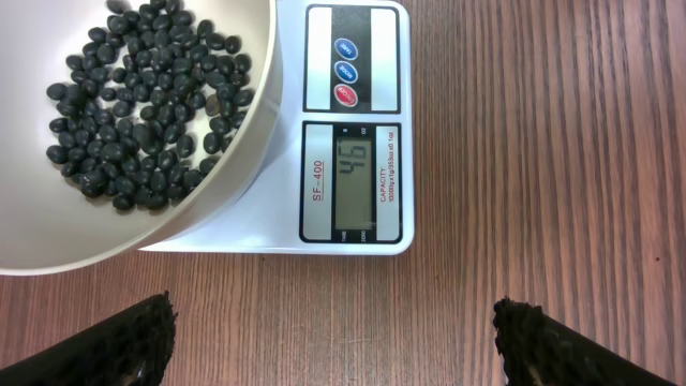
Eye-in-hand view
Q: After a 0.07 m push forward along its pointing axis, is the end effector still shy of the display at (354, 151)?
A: Yes
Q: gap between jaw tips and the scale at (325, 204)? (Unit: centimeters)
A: About 10.0 cm.
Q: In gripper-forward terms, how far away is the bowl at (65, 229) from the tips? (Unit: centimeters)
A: 6.6 cm in the pointing direction.
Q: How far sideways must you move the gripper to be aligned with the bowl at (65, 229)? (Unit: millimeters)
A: About 129 mm left.
